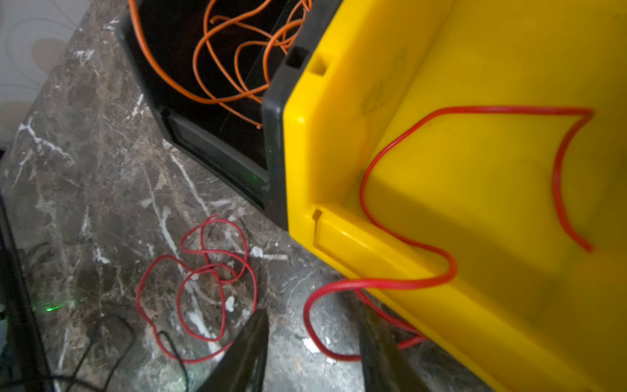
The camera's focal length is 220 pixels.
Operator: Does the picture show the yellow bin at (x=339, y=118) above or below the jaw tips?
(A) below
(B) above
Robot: B
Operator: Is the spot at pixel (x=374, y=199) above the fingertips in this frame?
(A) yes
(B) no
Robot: A
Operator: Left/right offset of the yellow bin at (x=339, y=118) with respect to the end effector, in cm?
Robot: 1.0 cm right.
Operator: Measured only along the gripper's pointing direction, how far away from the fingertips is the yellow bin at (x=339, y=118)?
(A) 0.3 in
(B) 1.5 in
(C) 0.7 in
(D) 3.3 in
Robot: C
